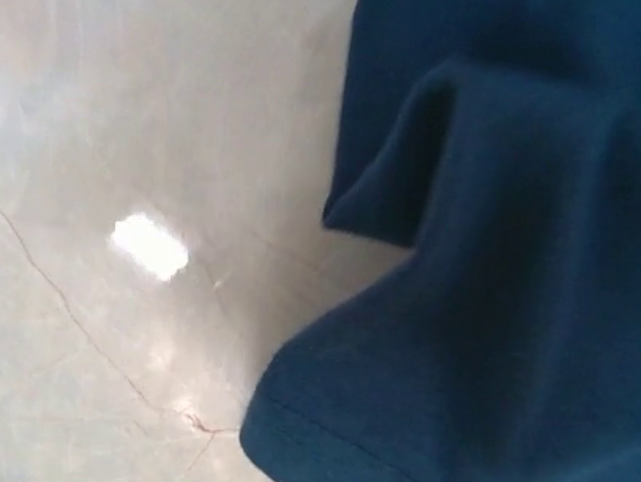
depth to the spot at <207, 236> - 12 cm.
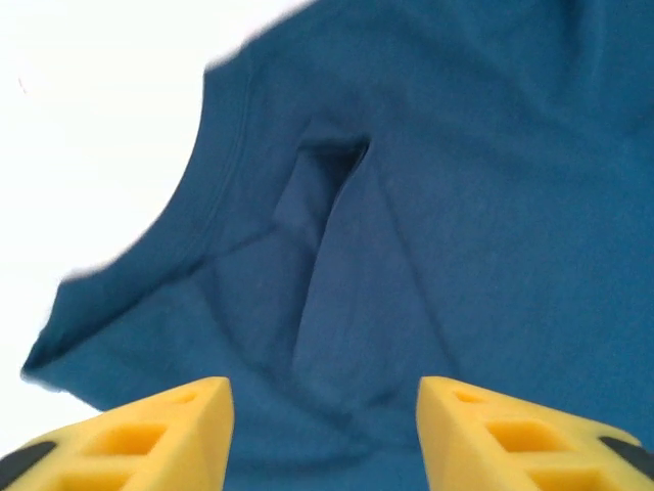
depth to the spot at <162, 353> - 21 cm.
